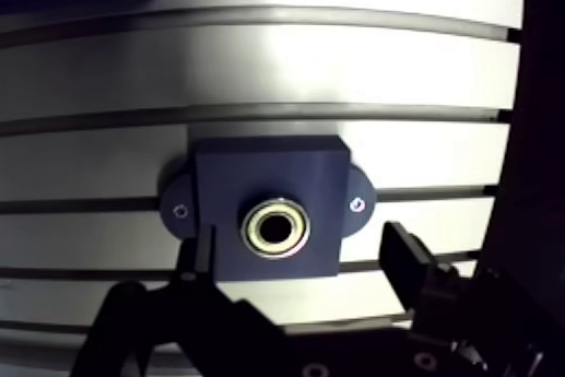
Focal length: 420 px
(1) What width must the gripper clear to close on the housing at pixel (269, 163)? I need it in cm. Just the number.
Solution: 7.7
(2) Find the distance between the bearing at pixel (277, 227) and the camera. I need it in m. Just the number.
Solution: 0.211
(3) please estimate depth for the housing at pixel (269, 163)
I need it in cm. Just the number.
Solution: 19.7
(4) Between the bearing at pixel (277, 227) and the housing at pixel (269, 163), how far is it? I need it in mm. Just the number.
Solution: 35
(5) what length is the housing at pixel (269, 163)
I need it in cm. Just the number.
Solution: 11.8
